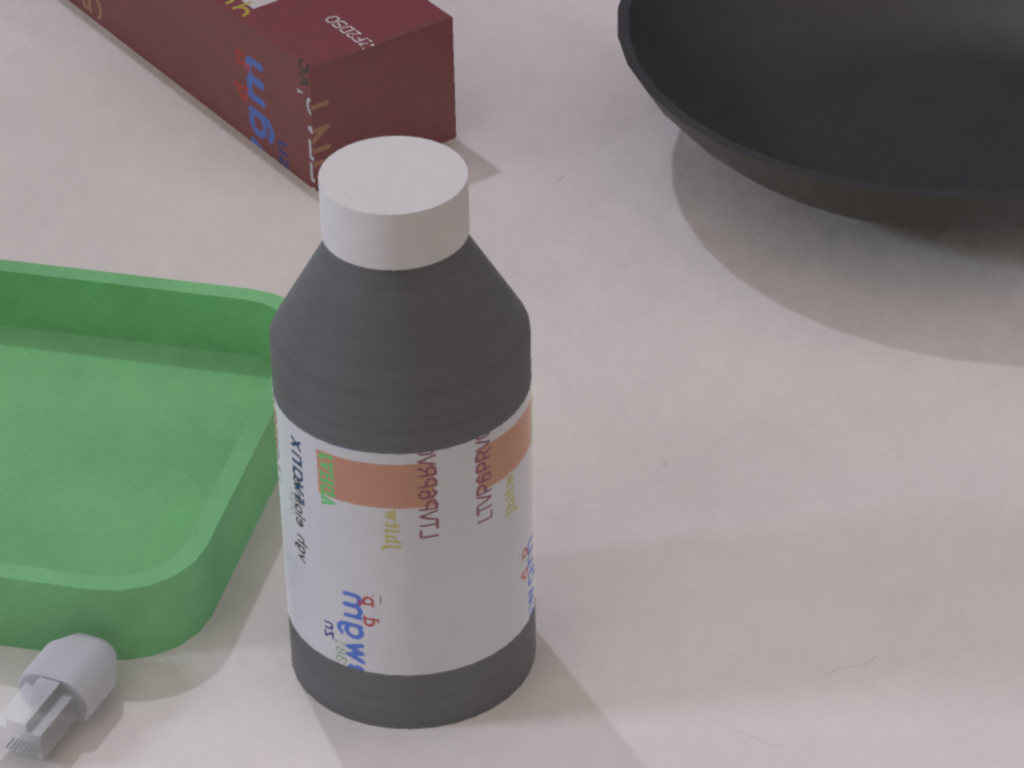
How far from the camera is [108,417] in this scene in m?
0.83

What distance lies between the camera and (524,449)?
0.72 meters

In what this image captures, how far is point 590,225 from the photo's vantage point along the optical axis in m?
0.91

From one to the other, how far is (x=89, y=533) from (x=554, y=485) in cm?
10.9

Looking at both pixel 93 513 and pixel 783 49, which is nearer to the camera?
pixel 93 513

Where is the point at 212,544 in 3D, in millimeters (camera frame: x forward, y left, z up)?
(770, 66, -35)

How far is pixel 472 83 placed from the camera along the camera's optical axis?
96.8cm

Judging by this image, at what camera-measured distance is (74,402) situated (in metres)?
0.84

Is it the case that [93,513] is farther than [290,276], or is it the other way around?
[290,276]

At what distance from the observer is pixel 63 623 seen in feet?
2.50

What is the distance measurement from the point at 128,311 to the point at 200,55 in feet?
0.39

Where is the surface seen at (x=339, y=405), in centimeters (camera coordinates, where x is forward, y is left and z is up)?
(69.8, 3.5, -0.4)

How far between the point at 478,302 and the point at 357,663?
0.09 meters

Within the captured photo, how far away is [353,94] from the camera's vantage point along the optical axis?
913mm

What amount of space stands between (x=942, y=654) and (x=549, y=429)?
121mm

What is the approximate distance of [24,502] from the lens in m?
0.81

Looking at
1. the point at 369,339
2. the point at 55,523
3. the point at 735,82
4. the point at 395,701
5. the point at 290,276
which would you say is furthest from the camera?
the point at 735,82
